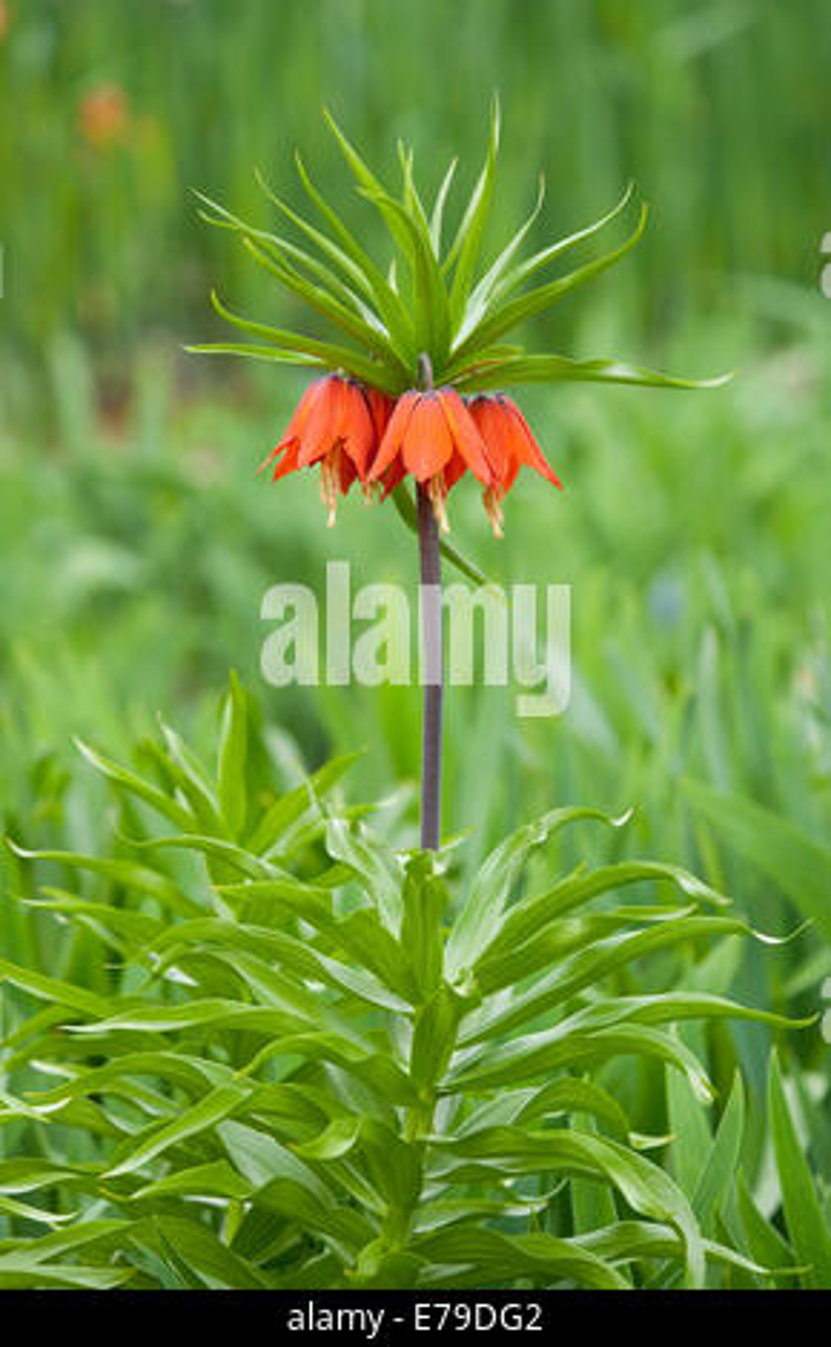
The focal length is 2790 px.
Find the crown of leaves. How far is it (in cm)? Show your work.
Location: (425, 288)
Opposite edges: (202, 213), (723, 379)
Apparent span = sqrt((723 - 202)**2 + (379 - 213)**2) = 547 px
Real span ~ 26.8 cm
Distance = focal length * real span / apparent span = 2790 * 26.8 / 547 = 136.7 cm
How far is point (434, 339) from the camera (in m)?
1.367
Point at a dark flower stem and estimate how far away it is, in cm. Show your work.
Location: (431, 654)
Opposite edges: (425, 356), (431, 849)
Apparent span = sqrt((431 - 425)**2 + (849 - 356)**2) = 493 px
Real span ~ 24.5 cm
Distance = focal length * real span / apparent span = 2790 * 24.5 / 493 = 138.7 cm
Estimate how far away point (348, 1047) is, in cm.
142.3
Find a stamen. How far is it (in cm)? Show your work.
Location: (330, 482)
Opposite edges: (330, 525), (336, 445)
Apparent span = sqrt((336 - 330)**2 + (525 - 445)**2) = 80 px
Real span ~ 4.0 cm
Distance = focal length * real span / apparent span = 2790 * 4.0 / 80 = 139.5 cm
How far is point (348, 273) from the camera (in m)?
1.386
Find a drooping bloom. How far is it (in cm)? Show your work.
Location: (333, 437)
Opposite edges: (276, 480), (362, 385)
Apparent span = sqrt((362 - 276)**2 + (480 - 385)**2) = 128 px
Real span ~ 6.2 cm
Distance = focal length * real span / apparent span = 2790 * 6.2 / 128 = 135.1 cm
